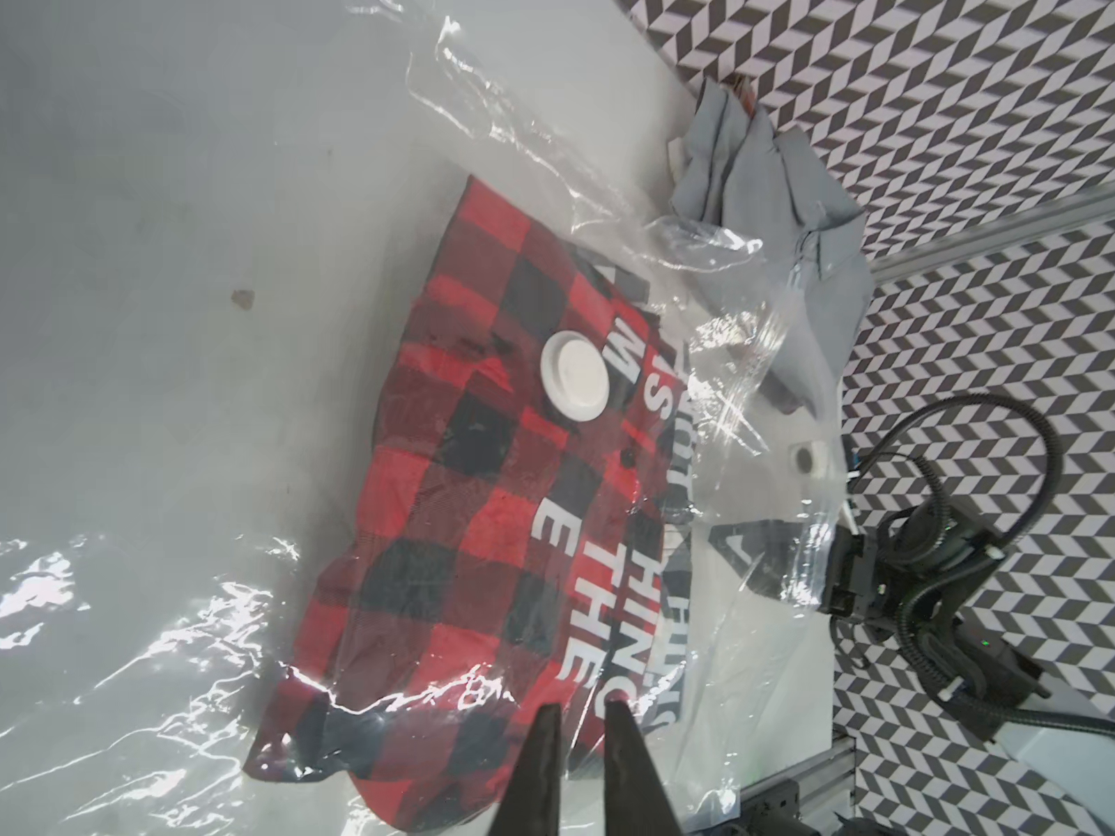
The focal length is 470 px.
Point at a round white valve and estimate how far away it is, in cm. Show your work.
Position in the image: (573, 370)
Endpoints: (560, 331), (589, 419)
Span in the image = sqrt((589 - 560)^2 + (419 - 331)^2) = 93 px
Physical span: about 4.8 cm
Distance = focal length * physical span / span in the image = 470 * 4.8 / 93 = 24.3 cm
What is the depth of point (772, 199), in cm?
50.9
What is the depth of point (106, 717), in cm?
20.5
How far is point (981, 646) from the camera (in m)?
0.349
